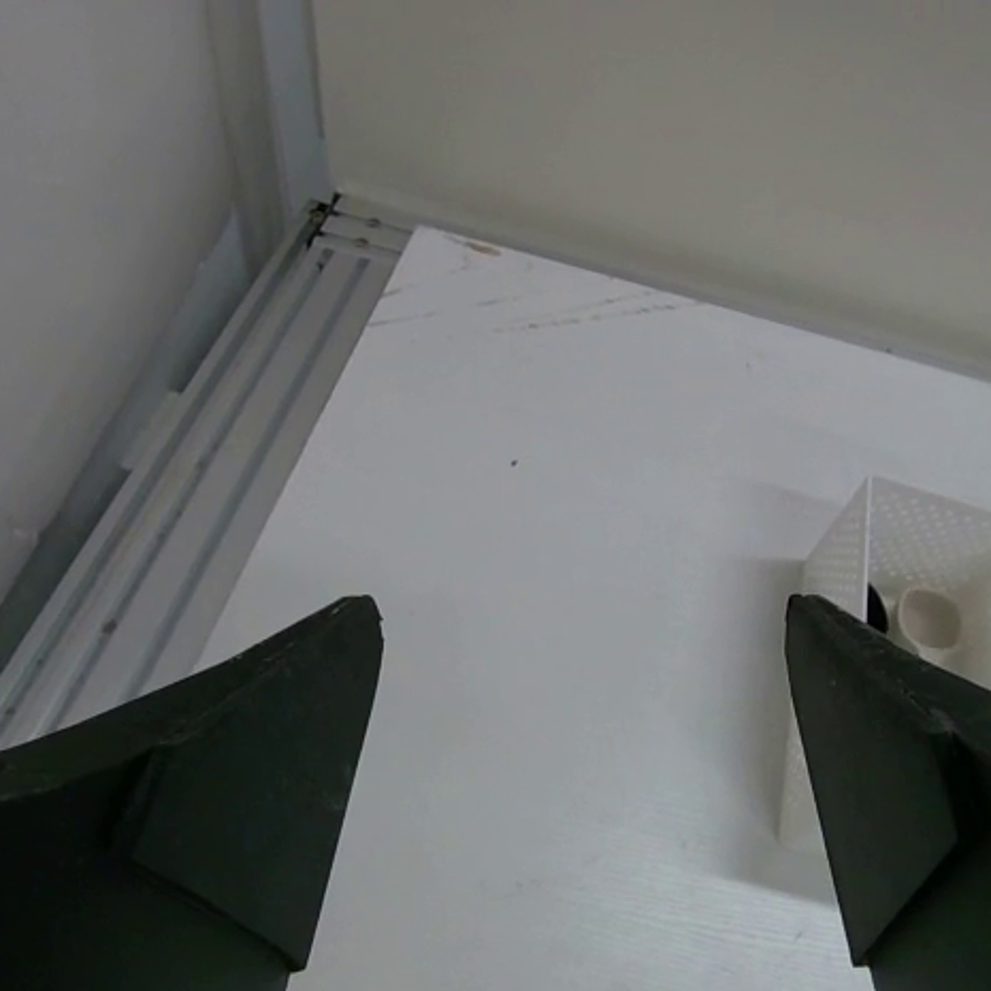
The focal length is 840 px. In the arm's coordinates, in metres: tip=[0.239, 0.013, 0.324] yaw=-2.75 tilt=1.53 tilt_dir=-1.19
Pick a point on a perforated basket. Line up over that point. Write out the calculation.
Perforated basket: pixel (898, 538)
Where the gripper would land: (467, 941)
Gap right in the picture: about 0.244 m
Gap up in the picture: about 0.227 m
Picture right, in the arm's axes = (cos(yaw), sin(yaw)) = (cos(-2.75), sin(-2.75)) = (-0.924, -0.382)
Picture up, in the arm's axes = (-sin(yaw), cos(yaw)) = (0.382, -0.924)
Move = gap right * picture right + gap up * picture up = 0.244 * (-0.924, -0.382) + 0.227 * (0.382, -0.924) = (-0.139, -0.303) m
Goal = tip + move = (0.239, 0.013) + (-0.139, -0.303) = (0.100, -0.290) m
Distance to move = sqrt((-0.139)^2 + (-0.303)^2) = 0.333 m
Lined up before the move (within 0.02 m)? 0.333 >= 0.02, so no
